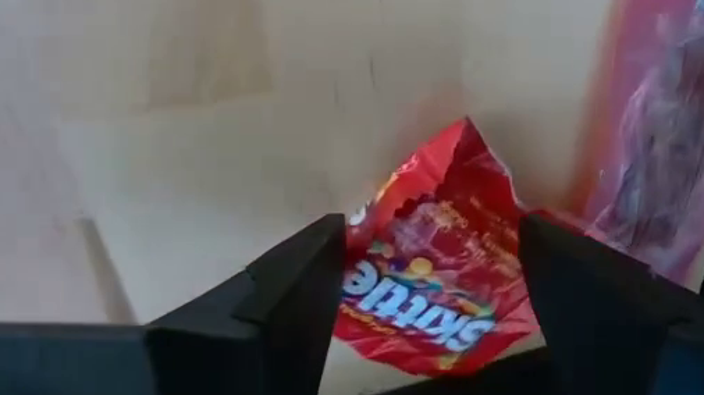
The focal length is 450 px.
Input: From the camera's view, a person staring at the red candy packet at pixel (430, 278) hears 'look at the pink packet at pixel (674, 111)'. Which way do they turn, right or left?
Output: Right
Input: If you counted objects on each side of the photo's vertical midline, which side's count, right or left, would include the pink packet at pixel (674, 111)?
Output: Right
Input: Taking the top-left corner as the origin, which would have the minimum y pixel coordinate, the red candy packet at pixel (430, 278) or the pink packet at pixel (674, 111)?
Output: The pink packet
